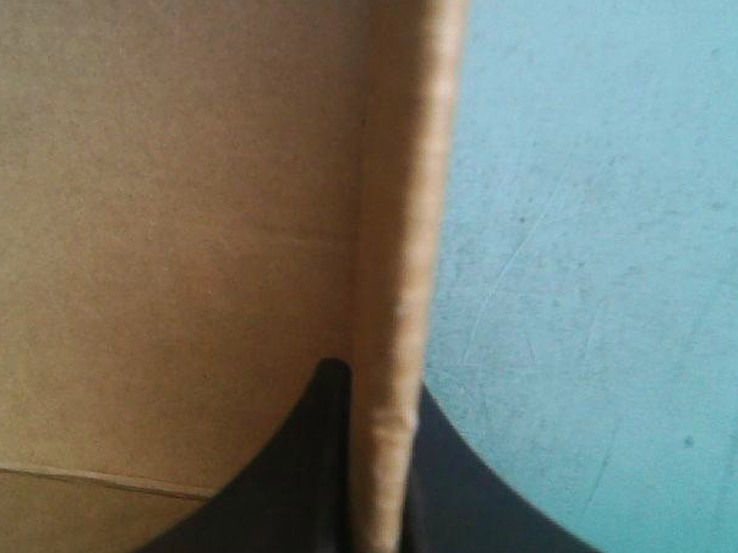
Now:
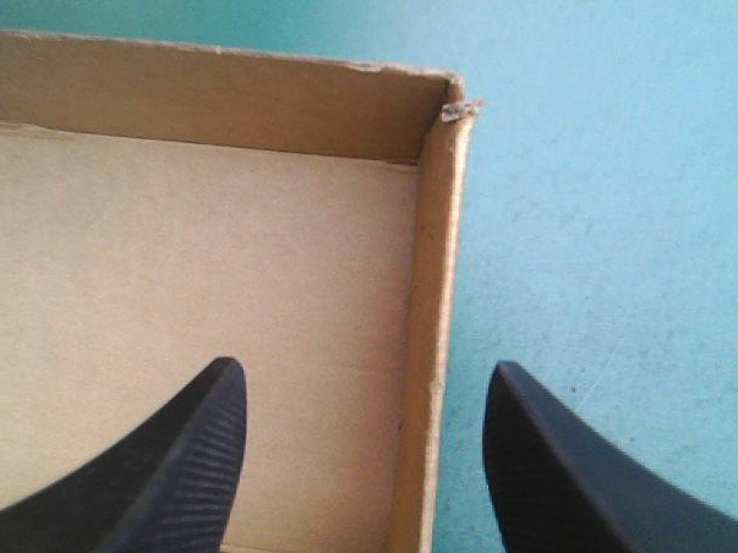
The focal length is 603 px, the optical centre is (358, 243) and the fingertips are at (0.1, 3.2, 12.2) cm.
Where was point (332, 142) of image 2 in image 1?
out of view
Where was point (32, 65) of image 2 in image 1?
out of view
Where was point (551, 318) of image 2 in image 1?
[498, 151]
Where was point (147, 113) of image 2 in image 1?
out of view
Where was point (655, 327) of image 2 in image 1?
[597, 155]
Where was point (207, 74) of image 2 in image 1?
out of view
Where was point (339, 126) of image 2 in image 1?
out of view
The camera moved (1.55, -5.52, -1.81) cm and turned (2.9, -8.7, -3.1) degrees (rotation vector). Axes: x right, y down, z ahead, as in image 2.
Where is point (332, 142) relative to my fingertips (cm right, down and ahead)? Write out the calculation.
Match in image 1: out of view, so can't triangulate
Depth: about 25.7 cm
Right of the camera = (x - centre x) * depth / focal length = (332 - 358) * 25.7 / 603 = -1.1 cm
Down from the camera = (y - centre y) * depth / focal length = (142 - 243) * 25.7 / 603 = -4.3 cm
From the fingertips = (right, down, depth) - fingertips = (-1.1, -4.3, 25.7) - (0.1, 3.2, 12.2) = (-1.2, -7.5, 13.5) cm
Would the fingertips close on that exact spot? no
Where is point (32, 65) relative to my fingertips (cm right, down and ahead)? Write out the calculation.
Match in image 1: out of view, so can't triangulate
Depth: about 20.9 cm
Right of the camera = (x - centre x) * depth / focal length = (32 - 358) * 20.9 / 603 = -11.3 cm
Down from the camera = (y - centre y) * depth / focal length = (65 - 243) * 20.9 / 603 = -6.2 cm
From the fingertips = (right, down, depth) - fingertips = (-11.3, -6.2, 20.9) - (0.1, 3.2, 12.2) = (-11.4, -9.4, 8.7) cm
Would the fingertips close on that exact spot? no
